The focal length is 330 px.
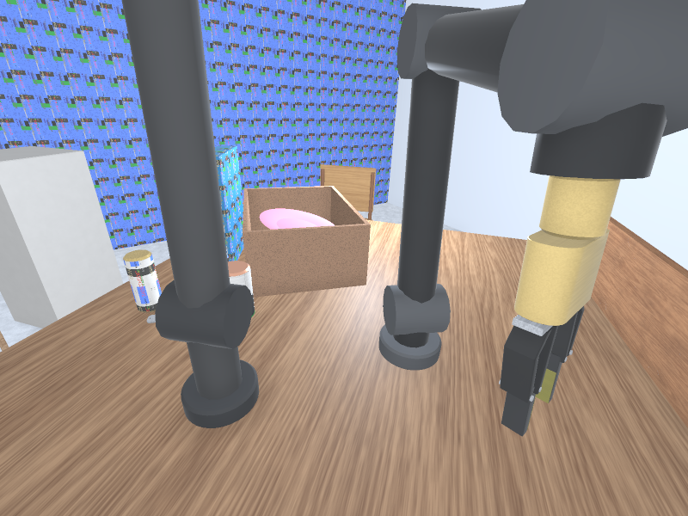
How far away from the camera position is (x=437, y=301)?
57.1 cm

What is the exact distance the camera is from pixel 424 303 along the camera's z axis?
0.567 meters

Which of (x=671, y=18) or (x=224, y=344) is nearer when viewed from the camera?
(x=671, y=18)

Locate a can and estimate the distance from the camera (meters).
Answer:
[143, 279], 0.695 meters

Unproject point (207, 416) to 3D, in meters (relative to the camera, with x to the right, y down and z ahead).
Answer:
(-0.195, 0.227, 0.468)

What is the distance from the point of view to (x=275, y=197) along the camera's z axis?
43.36 inches

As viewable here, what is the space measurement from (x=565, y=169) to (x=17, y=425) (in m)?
0.738

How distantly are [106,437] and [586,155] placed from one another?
2.095ft

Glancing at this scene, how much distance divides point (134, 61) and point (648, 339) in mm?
909

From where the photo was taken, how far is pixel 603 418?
1.709 ft

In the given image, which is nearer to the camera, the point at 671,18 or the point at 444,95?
the point at 671,18

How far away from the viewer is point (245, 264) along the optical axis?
0.693 meters

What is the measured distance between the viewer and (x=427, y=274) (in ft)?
1.811

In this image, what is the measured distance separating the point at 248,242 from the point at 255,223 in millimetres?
402

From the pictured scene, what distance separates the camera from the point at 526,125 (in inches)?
8.49

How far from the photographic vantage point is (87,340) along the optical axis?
646mm

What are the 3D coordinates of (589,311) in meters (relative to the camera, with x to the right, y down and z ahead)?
(0.594, 0.130, 0.793)

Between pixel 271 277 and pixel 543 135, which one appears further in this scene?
pixel 271 277
